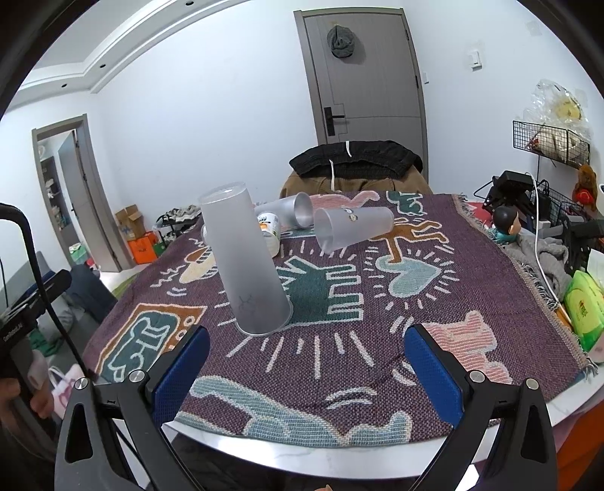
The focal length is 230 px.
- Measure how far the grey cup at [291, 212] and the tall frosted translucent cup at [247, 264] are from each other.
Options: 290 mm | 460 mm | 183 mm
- 290 mm
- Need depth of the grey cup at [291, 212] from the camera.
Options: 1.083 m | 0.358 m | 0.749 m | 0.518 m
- 0.518 m
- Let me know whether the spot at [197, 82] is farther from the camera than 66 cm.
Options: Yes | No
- Yes
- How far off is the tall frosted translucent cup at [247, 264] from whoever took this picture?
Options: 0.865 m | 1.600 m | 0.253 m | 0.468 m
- 0.253 m
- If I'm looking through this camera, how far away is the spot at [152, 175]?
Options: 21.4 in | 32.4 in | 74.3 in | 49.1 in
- 74.3 in
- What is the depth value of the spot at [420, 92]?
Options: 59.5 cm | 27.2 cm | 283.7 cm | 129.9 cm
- 129.9 cm
